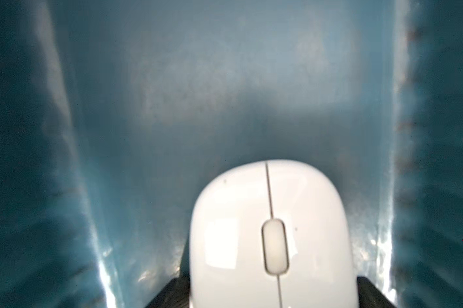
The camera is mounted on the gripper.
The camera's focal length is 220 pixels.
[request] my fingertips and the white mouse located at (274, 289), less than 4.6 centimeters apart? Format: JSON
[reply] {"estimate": true}
